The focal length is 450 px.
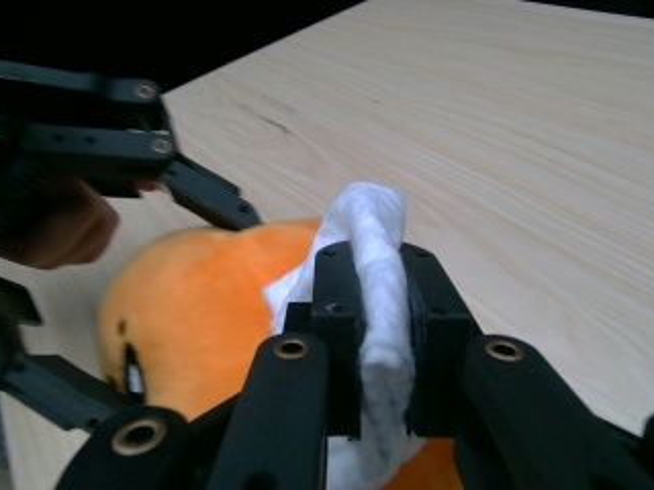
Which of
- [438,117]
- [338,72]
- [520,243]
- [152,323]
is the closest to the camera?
[152,323]

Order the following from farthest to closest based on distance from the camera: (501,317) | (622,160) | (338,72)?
(338,72), (622,160), (501,317)

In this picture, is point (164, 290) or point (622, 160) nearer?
point (164, 290)

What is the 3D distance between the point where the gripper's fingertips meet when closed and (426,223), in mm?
173

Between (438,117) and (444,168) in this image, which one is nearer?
(444,168)

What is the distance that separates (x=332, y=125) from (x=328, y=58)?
0.148 meters

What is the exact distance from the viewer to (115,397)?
0.437ft

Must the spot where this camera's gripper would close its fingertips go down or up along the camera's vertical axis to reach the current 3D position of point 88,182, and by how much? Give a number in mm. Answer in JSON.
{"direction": "up", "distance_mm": 31}

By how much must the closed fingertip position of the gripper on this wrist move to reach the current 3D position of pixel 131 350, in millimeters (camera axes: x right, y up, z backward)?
(-67, -25, -21)

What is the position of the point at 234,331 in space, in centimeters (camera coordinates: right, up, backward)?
(-2.3, -2.1, -10.9)

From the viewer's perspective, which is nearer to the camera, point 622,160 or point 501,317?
point 501,317

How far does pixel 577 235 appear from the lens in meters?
0.246

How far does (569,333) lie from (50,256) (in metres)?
0.231

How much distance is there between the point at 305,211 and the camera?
0.307 metres

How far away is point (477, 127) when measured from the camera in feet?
1.114

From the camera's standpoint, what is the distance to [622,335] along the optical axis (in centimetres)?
20.1

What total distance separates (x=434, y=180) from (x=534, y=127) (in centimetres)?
9.2

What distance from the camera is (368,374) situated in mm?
73

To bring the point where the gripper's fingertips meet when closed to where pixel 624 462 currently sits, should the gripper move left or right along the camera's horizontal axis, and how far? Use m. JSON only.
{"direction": "right", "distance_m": 0.023}

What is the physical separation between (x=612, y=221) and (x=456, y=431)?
23.2 cm

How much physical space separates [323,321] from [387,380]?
1.5 centimetres

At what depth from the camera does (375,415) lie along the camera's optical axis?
7.7 centimetres

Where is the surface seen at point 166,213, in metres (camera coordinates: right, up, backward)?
(-0.121, 0.024, -0.336)

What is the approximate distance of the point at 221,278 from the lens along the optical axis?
0.387ft

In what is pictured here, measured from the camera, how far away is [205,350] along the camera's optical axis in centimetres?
12.2

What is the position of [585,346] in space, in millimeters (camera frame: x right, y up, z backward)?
(117, -46, -201)

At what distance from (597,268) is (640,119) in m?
0.152
